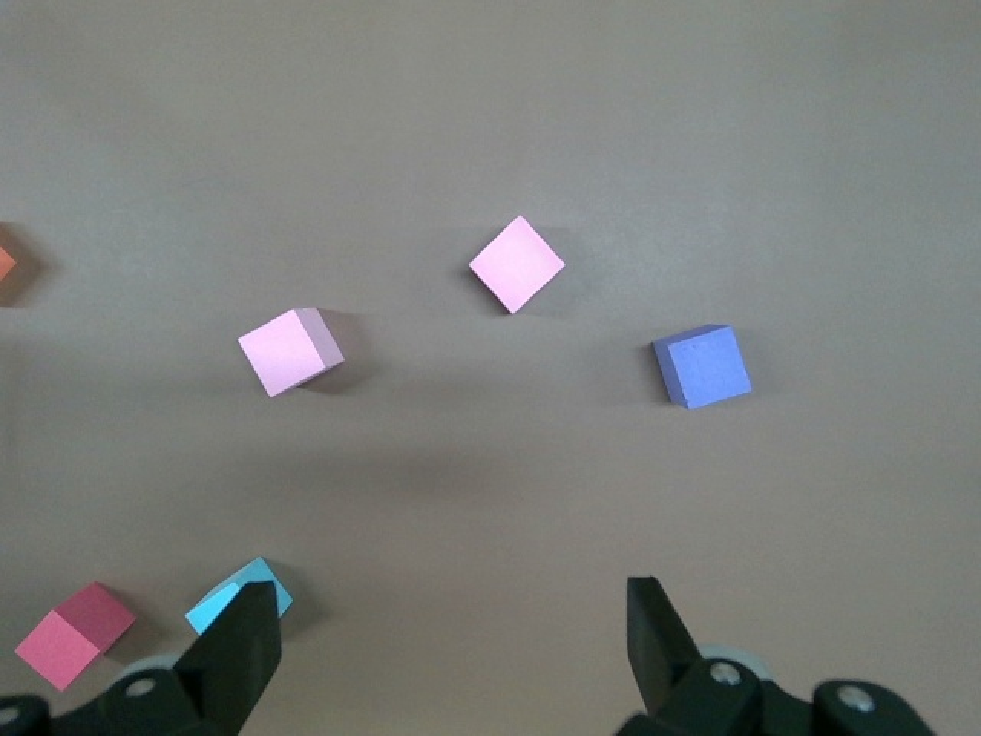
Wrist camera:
(1) Taking the point where the gripper's fingers meet when closed as the origin, give the x, y, z location of the pink blocks in m along the camera axes, x right, y up, z backward.
Solution: -0.168, 0.075, -0.357
